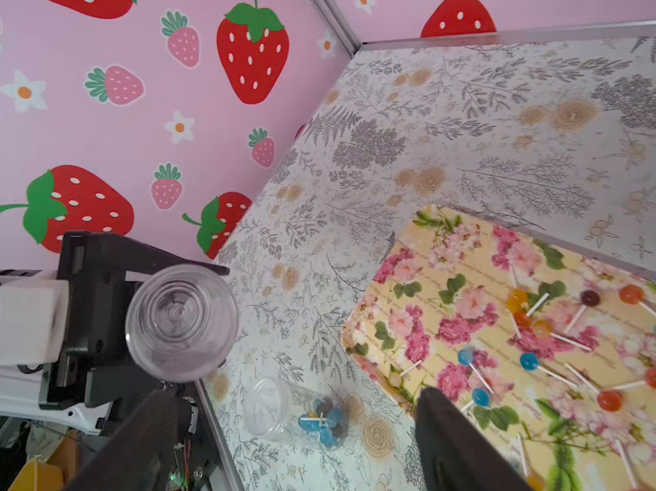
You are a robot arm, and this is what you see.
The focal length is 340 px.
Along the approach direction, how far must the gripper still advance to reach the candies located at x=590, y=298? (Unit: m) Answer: 0.187 meters along the approach axis.
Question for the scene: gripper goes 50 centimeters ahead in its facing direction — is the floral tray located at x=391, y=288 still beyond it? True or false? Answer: False.
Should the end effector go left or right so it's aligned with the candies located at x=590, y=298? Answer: Looks like right.
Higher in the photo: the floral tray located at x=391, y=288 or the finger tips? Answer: The floral tray located at x=391, y=288 is higher in the photo.
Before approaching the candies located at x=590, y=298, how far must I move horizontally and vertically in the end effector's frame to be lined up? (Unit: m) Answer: The alignment correction needed for the candies located at x=590, y=298 in the gripper's frame is 0.269 meters right and 0.112 meters down.
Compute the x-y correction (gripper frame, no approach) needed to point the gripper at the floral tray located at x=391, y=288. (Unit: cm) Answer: It's 12.6 centimeters right and 19.0 centimeters down in the gripper's frame.
